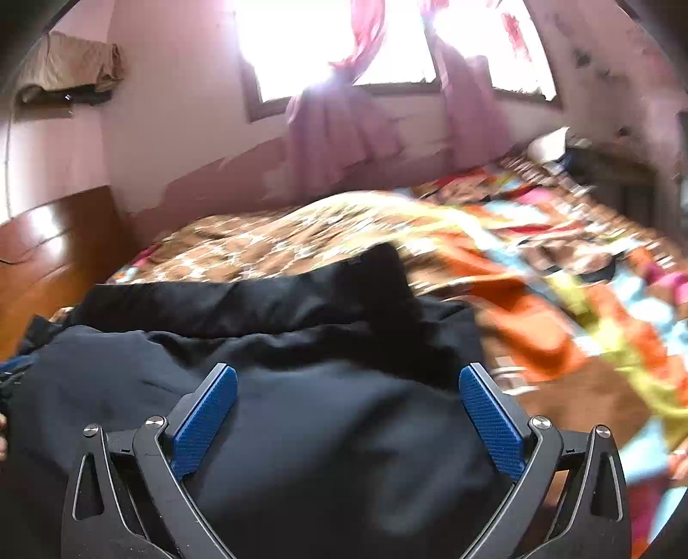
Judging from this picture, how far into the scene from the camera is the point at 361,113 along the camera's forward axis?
0.924 meters

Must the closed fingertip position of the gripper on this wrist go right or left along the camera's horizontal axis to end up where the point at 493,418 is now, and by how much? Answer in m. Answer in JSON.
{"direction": "right", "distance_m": 0.051}

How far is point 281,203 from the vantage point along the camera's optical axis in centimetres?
112.1

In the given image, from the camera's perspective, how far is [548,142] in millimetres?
850

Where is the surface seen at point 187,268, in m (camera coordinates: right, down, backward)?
(-0.317, -0.045, -0.454)

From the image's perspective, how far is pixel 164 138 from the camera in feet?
3.006

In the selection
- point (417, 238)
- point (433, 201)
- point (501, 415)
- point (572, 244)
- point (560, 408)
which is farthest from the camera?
point (433, 201)

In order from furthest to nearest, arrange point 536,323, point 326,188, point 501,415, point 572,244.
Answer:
point 326,188 → point 572,244 → point 536,323 → point 501,415

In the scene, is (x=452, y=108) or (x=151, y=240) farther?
(x=151, y=240)

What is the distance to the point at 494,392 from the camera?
83 mm

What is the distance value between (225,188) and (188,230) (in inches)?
15.67

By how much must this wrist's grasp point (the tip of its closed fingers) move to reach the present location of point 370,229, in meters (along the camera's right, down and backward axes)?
(0.035, -0.130, -0.265)

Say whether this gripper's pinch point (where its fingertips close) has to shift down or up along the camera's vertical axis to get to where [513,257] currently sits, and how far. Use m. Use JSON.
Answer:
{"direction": "up", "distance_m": 0.080}

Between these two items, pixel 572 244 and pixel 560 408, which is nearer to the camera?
pixel 560 408

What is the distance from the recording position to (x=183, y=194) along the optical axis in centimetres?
106.2

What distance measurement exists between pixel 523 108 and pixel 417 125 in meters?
0.663

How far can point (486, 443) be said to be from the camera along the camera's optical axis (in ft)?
0.250

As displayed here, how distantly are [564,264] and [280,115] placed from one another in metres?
1.161

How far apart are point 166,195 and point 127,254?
0.390 metres

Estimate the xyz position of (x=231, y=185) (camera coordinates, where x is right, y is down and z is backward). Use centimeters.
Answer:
(-53.5, -48.8, -107.5)

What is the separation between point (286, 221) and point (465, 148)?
3.098 ft

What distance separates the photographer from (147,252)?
2.580 ft

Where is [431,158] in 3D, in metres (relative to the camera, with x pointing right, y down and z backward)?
(0.383, -0.602, -1.048)

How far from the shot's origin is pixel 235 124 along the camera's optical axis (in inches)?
37.29

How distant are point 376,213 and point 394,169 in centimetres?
76.2

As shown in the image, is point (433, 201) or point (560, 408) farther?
point (433, 201)

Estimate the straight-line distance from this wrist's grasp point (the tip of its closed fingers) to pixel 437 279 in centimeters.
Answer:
14.4
